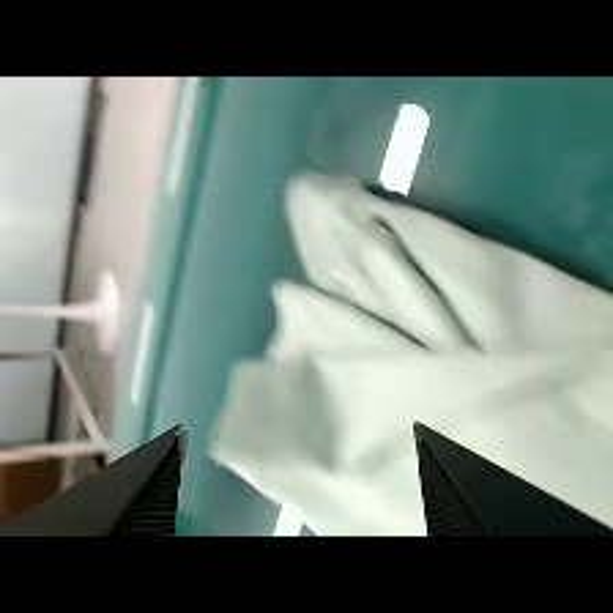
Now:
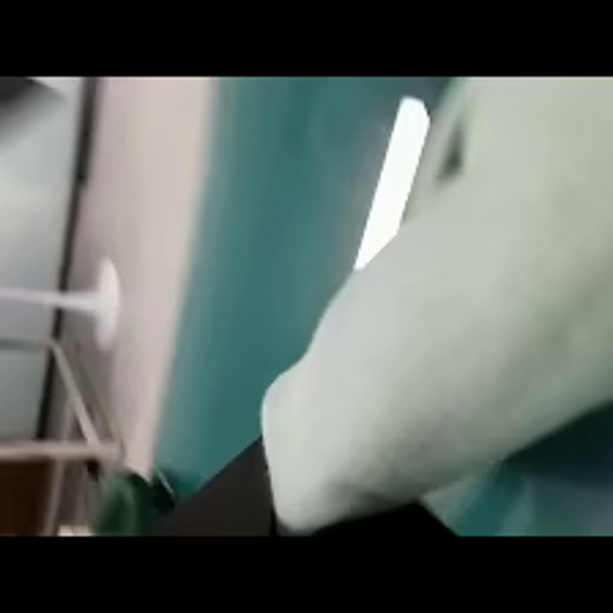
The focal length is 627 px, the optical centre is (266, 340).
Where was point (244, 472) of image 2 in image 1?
on the gripper
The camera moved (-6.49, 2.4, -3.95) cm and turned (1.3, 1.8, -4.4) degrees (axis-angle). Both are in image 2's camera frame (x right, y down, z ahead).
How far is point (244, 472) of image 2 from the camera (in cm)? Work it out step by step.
Same point in image 1: it moves with the camera, so can't triangulate
Depth by eye ≈ 15.6 cm
